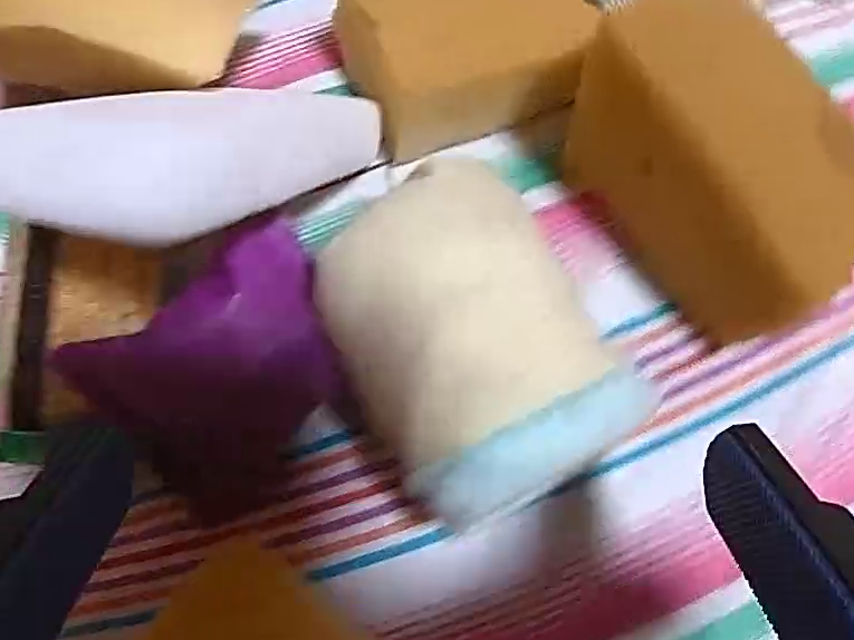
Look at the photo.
Loading items starting from the right side of the image, is the cream towel roll loaded after or before the white sponge?
before
Suppose this picture is shown in a mirrored, selfie-style preview. Does the white sponge appear on the left or right side of the cream towel roll?
right
In a top-to-bottom list of what's in the photo, would the cream towel roll be placed after the white sponge?
yes
Scanning the photo from top to bottom, which of the white sponge or the purple packet seen at (220, 360) would you reach last?
the purple packet
